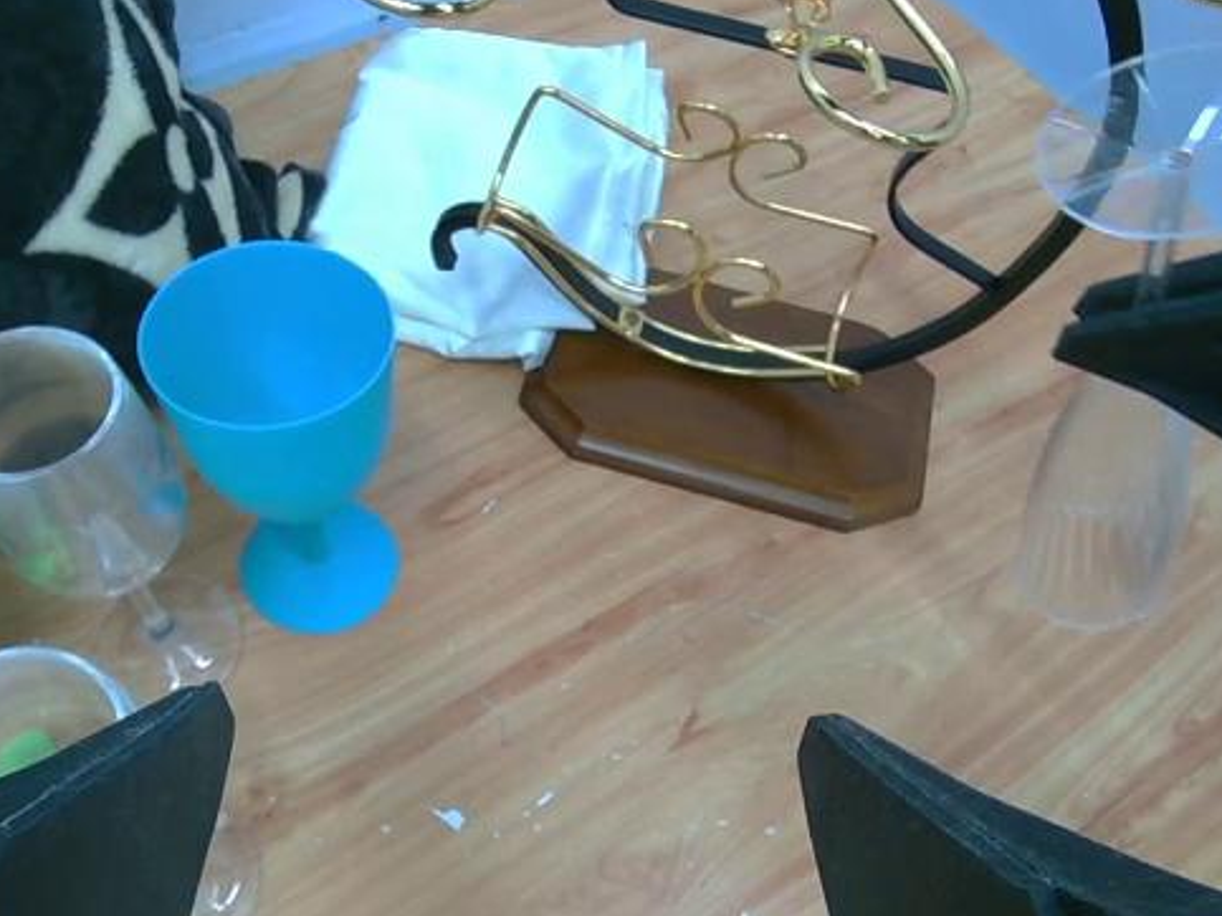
Query: Of the white cloth at (441, 94) and the blue cup at (266, 342), which has the smaller depth?
Result: blue cup
Query: Give your best guess for how wide the blue cup at (266, 342) is. Give it in centimeters. Digits only.
Result: 7.1
Query: how far between the white cloth at (441, 94) and the blue cup at (266, 342)
Give it in centimeters. Digits only.
Result: 31.6
